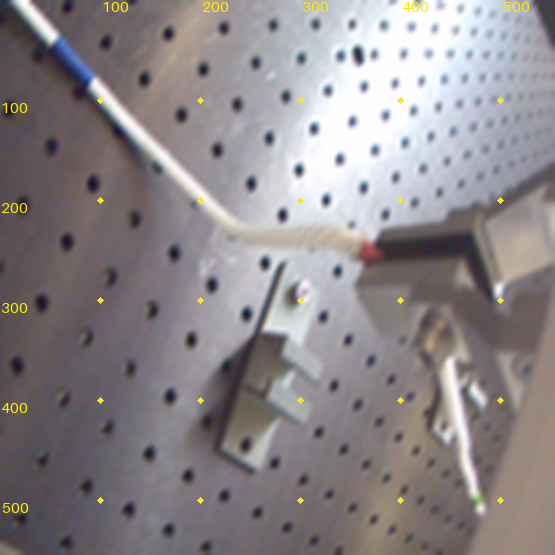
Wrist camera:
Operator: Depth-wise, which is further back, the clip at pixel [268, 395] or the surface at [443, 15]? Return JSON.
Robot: {"answer": "surface at [443, 15]"}
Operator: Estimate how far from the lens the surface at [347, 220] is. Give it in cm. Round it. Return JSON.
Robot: {"answer_cm": 30}
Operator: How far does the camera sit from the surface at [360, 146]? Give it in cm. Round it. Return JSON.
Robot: {"answer_cm": 31}
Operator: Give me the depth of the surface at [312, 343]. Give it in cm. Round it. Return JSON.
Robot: {"answer_cm": 28}
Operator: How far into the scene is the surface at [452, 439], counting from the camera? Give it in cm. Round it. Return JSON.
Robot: {"answer_cm": 36}
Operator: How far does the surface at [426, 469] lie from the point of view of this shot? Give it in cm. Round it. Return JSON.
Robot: {"answer_cm": 35}
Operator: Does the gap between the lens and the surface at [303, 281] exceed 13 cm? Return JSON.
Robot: {"answer": true}
